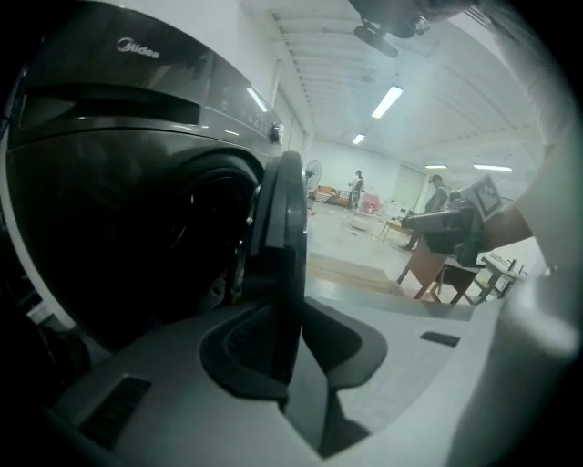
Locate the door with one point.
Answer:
(284, 214)

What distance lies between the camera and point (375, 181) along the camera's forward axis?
5339 millimetres

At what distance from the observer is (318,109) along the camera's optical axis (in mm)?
3268

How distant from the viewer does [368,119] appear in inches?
117.63

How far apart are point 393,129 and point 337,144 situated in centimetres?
262.4

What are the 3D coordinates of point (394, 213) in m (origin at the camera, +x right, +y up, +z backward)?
(4.565, 0.768, -5.307)

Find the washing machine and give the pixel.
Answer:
[119, 181]

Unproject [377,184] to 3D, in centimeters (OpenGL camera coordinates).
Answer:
(375.2, 205.3, -535.9)

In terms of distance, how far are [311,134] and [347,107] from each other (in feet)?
9.30

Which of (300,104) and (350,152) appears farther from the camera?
(350,152)

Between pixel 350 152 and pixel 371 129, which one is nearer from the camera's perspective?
pixel 371 129

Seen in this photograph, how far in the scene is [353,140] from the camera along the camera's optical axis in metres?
4.81

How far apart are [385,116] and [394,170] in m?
3.23

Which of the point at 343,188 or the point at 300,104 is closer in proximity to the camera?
the point at 300,104

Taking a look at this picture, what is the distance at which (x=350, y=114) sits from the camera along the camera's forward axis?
3070mm

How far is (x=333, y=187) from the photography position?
588.3 centimetres

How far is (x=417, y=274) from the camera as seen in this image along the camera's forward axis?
49.29 inches

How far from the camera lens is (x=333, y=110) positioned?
3110 mm

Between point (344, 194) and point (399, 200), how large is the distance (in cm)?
269.0
